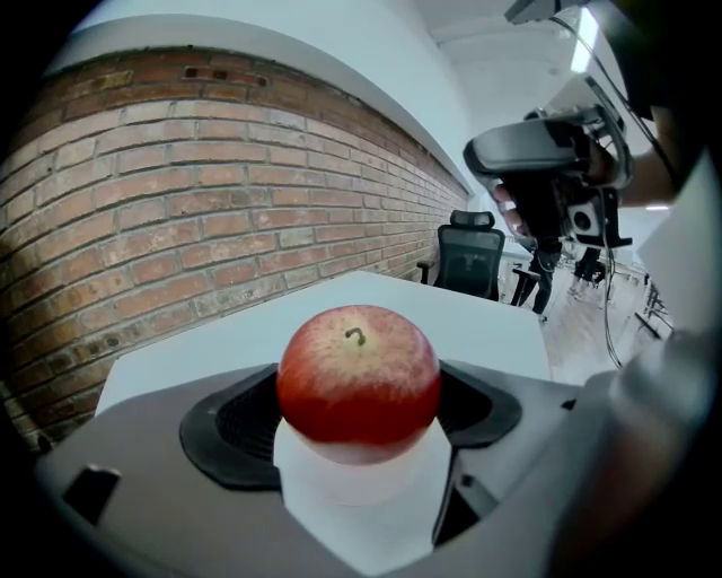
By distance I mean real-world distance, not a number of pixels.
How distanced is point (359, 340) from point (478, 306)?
15.96 inches

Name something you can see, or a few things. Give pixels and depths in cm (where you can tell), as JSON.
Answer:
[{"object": "plate", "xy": [362, 491]}, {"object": "apple", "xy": [359, 373], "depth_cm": 5.3}]

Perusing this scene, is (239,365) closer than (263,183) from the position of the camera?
Yes

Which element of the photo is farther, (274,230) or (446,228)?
(446,228)

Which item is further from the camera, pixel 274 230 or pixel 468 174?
pixel 468 174

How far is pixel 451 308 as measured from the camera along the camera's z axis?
357mm

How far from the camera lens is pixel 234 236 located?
326 mm

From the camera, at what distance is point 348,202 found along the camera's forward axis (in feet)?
1.820

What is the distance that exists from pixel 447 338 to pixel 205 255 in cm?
50.5

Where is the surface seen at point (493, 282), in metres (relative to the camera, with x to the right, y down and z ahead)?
(0.919, -0.029, 1.012)

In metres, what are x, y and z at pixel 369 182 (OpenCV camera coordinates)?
(0.033, -0.413, 0.610)

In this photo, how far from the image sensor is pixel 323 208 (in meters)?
0.489

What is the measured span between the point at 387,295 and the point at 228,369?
37.3cm

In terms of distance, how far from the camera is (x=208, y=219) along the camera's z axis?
10.81 inches

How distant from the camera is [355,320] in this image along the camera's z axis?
2.77 inches

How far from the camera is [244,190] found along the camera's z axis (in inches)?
12.43

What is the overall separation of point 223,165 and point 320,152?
281 millimetres

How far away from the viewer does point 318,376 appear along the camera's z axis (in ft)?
0.174
